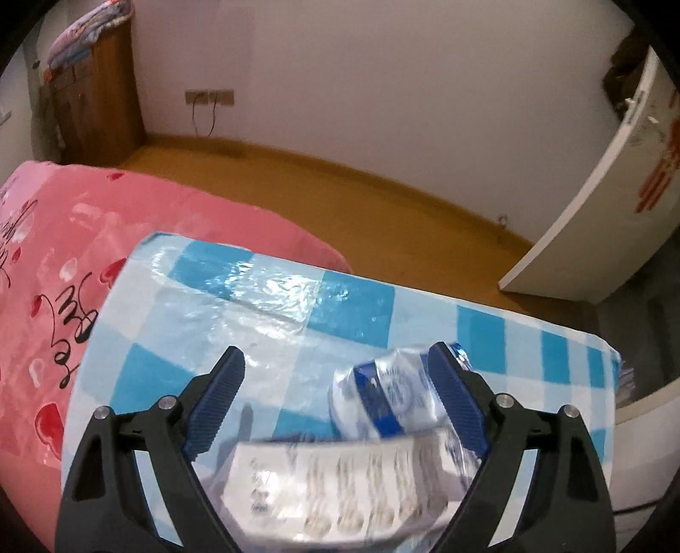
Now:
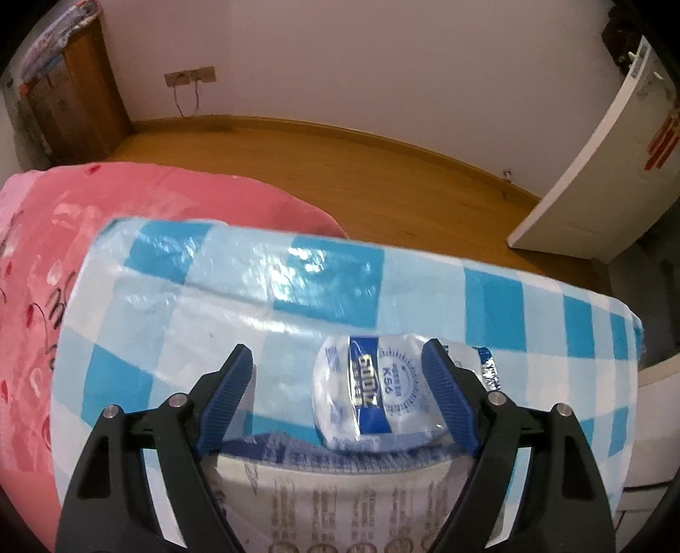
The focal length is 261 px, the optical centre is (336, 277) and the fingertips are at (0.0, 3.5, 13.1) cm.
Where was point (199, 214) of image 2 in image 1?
[224, 238]
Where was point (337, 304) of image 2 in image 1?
[358, 328]
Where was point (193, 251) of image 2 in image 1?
[238, 273]
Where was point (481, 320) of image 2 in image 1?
[469, 347]
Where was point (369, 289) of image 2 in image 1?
[382, 317]
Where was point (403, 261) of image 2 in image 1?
[410, 297]
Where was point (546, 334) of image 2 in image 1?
[525, 362]
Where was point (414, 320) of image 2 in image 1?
[417, 343]
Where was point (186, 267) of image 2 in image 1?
[232, 286]
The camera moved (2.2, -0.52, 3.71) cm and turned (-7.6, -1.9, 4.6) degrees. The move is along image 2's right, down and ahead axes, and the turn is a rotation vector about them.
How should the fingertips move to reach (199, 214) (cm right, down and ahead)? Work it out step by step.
In image 1: (224, 238)
Lens distortion: too large to triangulate
Depth ≈ 29.4 cm
Right of the camera ≈ -17.5 cm
Down from the camera ≈ -8.1 cm
From the fingertips = (right, down, depth) − fingertips = (-17.5, -8.1, 29.4) − (0.0, 3.5, 13.1) = (-17.5, -11.6, 16.3) cm
Is that point where the fingertips would close? no
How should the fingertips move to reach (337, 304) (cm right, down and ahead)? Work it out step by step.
In image 1: (358, 328)
Lens distortion: small
With the camera's turn undone = (358, 328) rotated by (7.6, 1.9, -4.6) degrees = (369, 291)
Shift in x = 369 − 337 = 32 px
Pixels from centre = 369 − 336 = 33 px
Depth = (focal length × move right − pixels from centre × move ahead) ÷ shift = (261 × 2.2 − 33 × 3.71) ÷ 32 = (574.2 − 122.43) ÷ 32 = 451.77 ÷ 32 = 14.1 cm
Right of the camera = (x − centre x) × depth ÷ focal length = (337 − 336) × 14.1 ÷ 261 = 0.1 cm
Down from the camera = (y − centre y) × depth ÷ focal length = (304 − 277) × 14.1 ÷ 261 = 1.5 cm
From the fingertips = (right, down, depth) − fingertips = (0.1, 1.5, 14.1) − (0.0, 3.5, 13.1) = (0.1, -2.0, 1.0) cm
Is that point where the fingertips would close? no
